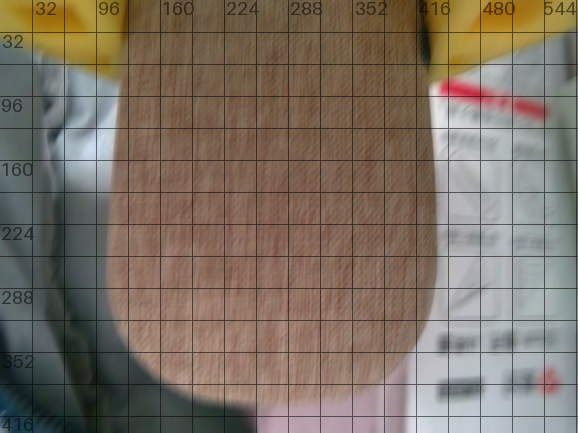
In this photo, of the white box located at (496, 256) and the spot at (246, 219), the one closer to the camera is the spot at (246, 219).
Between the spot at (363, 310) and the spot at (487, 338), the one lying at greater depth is the spot at (487, 338).
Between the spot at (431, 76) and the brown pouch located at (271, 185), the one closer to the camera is the brown pouch located at (271, 185).
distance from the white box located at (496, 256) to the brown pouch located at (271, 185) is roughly 101 millimeters
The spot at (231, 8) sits 68 millimeters from the camera.
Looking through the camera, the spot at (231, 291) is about 63 millimeters away.
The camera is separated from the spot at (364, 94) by 69 millimeters.
